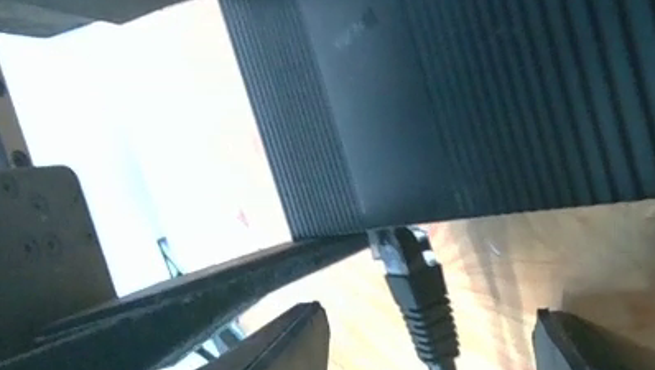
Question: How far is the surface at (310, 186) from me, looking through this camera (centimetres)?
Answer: About 16.2 centimetres from the camera.

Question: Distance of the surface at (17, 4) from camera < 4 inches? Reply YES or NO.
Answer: NO.

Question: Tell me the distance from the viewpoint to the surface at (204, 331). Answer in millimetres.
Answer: Roughly 153 millimetres from the viewpoint.

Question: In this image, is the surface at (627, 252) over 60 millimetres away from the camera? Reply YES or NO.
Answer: YES.

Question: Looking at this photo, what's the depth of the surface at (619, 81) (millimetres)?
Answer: 68 millimetres or so.

